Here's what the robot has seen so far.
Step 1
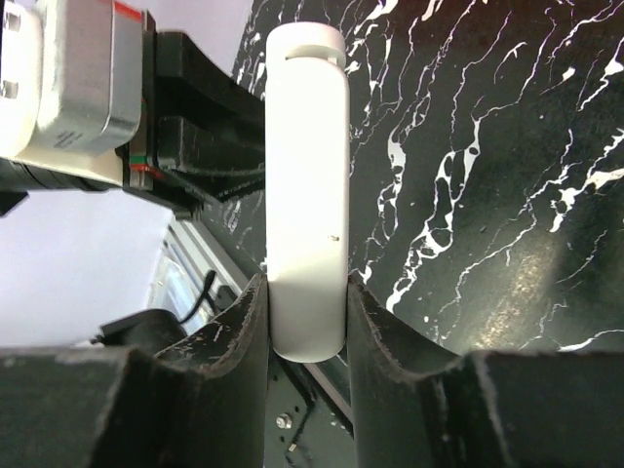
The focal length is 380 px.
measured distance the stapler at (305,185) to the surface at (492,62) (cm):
20.4
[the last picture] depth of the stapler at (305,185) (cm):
12.1
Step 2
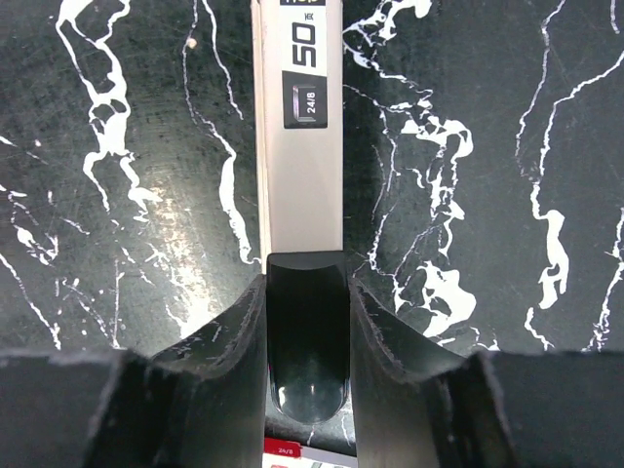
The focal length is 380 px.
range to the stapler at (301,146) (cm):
12.2
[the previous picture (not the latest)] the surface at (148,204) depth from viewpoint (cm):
60.0
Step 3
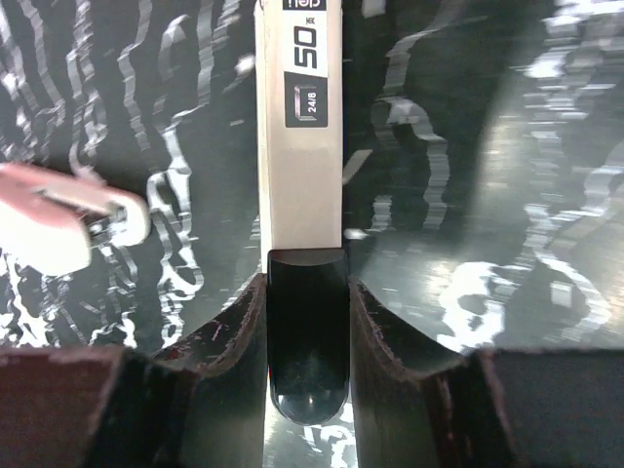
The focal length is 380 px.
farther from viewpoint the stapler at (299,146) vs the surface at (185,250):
surface at (185,250)
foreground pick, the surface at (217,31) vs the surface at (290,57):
surface at (290,57)
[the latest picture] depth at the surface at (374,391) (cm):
8.9
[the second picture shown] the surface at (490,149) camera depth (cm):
16.0
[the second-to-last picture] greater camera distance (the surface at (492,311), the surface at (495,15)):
surface at (492,311)
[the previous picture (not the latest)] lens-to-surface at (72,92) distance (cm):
14.5
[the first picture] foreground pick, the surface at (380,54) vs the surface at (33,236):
surface at (380,54)
